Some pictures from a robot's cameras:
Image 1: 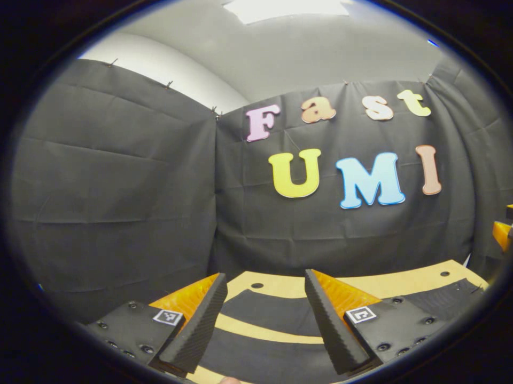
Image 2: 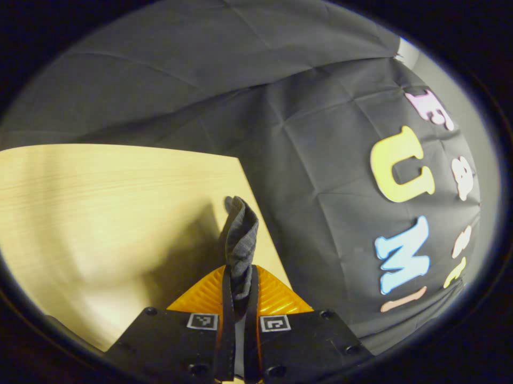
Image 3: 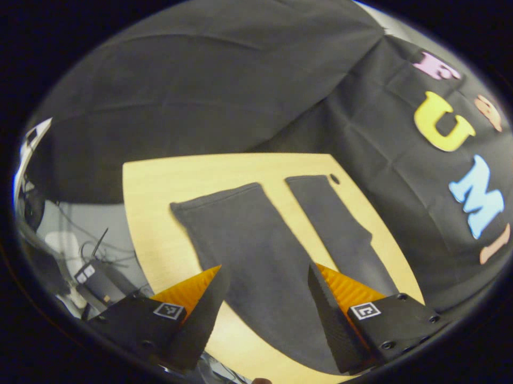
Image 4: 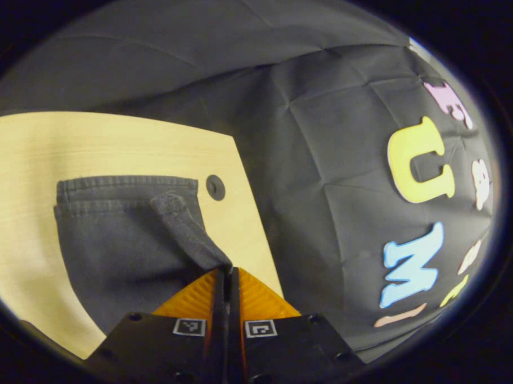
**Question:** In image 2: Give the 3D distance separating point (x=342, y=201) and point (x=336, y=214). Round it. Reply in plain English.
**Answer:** Point (x=336, y=214) lies at a distance from point (x=342, y=201) of about 6 cm.

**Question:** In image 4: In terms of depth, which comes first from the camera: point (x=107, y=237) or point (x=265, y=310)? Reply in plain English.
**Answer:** Checking point (x=107, y=237) against point (x=265, y=310), the one with less depth is point (x=265, y=310).

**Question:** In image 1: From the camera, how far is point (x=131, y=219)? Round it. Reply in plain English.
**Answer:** The camera is separated from point (x=131, y=219) by 71 cm.

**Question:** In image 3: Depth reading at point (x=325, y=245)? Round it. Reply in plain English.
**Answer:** Along the camera's viewing axis, point (x=325, y=245) is 38 cm out.

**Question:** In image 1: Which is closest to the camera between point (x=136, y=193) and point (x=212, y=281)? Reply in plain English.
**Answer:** Depth-wise, of point (x=136, y=193) and point (x=212, y=281), the nearer is point (x=212, y=281).

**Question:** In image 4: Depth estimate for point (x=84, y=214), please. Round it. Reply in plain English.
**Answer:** Relative to the camera, point (x=84, y=214) sits at a depth of 12 cm.

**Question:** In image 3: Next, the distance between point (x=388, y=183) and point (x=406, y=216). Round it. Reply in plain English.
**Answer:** The vector from point (x=388, y=183) to point (x=406, y=216) has a length of 20 cm.

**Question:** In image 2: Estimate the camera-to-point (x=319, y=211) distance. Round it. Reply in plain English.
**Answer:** The distance between the lens and point (x=319, y=211) is 59 cm.

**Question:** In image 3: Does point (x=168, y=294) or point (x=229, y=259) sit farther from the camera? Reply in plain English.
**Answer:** Of the two, point (x=168, y=294) and point (x=229, y=259), the farther is point (x=229, y=259).

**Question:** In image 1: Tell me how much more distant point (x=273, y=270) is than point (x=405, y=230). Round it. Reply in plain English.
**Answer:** How much farther point (x=273, y=270) is than point (x=405, y=230) from the camera: 34 cm.

